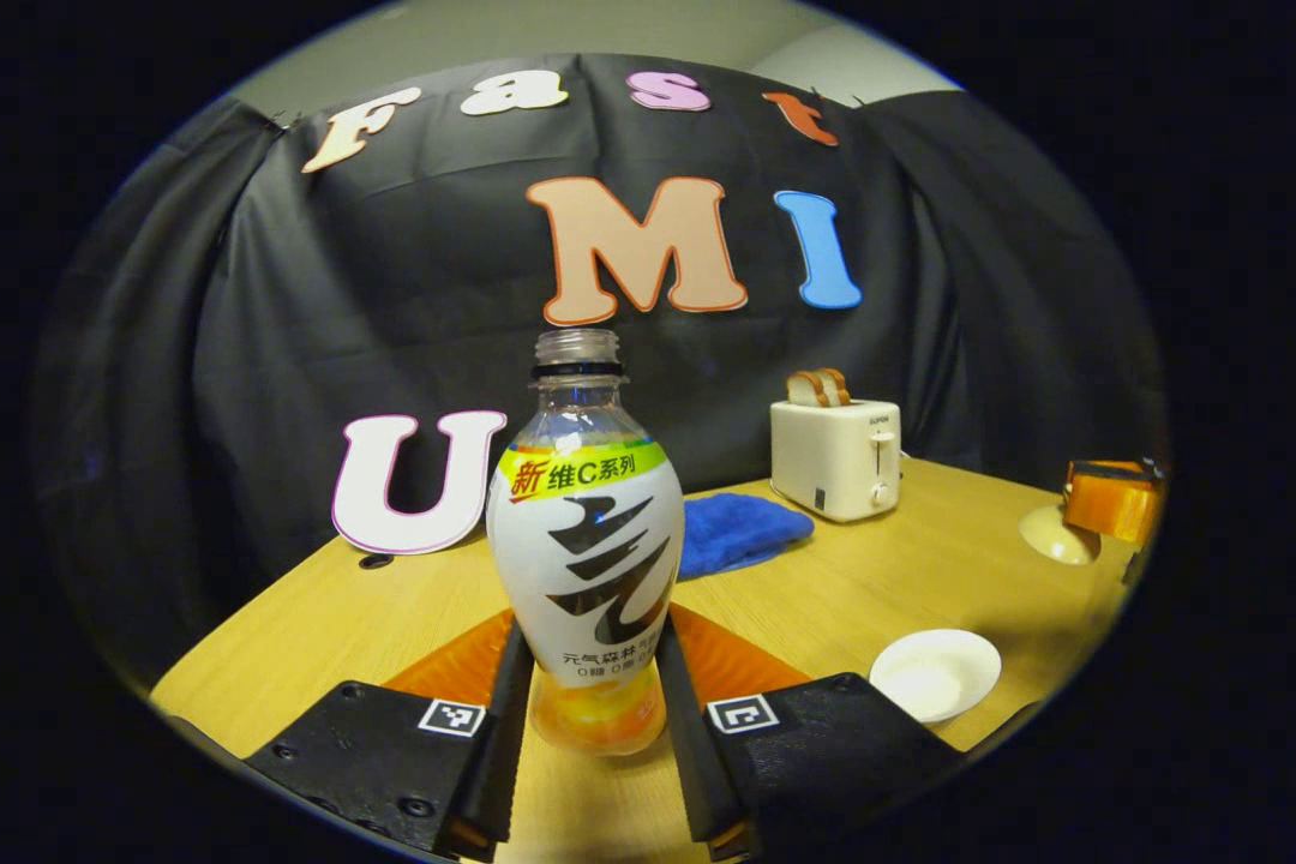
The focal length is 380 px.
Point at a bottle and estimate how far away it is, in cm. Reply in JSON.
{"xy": [587, 511], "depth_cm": 8.7}
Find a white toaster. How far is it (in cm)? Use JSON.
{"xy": [832, 442], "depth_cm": 41.3}
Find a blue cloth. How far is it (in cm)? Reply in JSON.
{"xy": [742, 526], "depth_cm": 40.3}
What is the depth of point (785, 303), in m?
0.65
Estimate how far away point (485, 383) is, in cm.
68.3
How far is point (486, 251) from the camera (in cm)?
63.3
